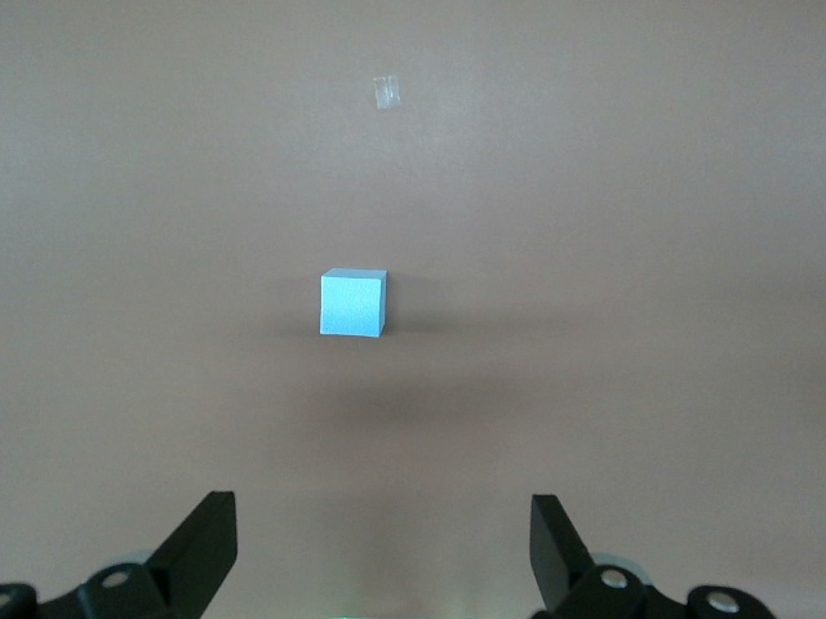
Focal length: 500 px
<question>Does the extended centerline of the gripper come within 0.049m of the sky-blue block at [351, 306]?
Options: No | Yes</question>
<answer>No</answer>
<question>Along the direction of approach, how far does the sky-blue block at [351, 306] lie ahead of the tips?
Options: 0.322m | 0.664m</question>
<answer>0.322m</answer>
